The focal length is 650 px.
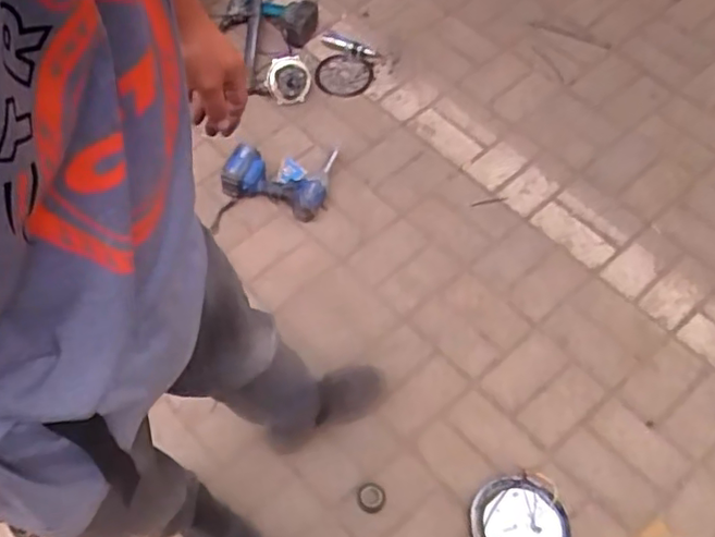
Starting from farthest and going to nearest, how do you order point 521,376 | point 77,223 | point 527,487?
point 521,376 > point 527,487 > point 77,223

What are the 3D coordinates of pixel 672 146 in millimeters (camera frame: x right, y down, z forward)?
(773, -295, 1775)

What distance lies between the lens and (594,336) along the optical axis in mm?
1424

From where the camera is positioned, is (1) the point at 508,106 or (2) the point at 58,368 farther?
(1) the point at 508,106

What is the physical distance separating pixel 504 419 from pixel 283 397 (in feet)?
1.66

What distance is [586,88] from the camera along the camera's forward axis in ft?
5.91

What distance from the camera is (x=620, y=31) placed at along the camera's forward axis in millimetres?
1902

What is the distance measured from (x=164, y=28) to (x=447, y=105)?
4.814 feet

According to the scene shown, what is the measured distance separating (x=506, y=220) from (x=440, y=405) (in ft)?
1.49

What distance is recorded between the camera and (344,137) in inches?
66.11

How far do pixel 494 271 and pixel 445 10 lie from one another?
0.88m

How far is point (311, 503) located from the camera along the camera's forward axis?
4.084 ft

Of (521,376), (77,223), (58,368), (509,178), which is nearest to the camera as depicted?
(77,223)

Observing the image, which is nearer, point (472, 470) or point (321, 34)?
point (472, 470)

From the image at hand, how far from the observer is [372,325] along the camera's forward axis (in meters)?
1.44

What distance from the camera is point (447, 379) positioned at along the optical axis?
4.430 ft

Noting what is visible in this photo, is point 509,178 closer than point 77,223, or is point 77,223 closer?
point 77,223

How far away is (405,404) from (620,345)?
469mm

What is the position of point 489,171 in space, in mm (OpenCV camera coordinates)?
(307, -226, 1637)

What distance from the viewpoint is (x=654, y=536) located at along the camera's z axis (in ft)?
3.99

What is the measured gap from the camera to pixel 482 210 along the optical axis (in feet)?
5.04

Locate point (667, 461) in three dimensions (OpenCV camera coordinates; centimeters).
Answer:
(58.2, 37.0, 129.2)

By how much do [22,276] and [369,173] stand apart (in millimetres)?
1358
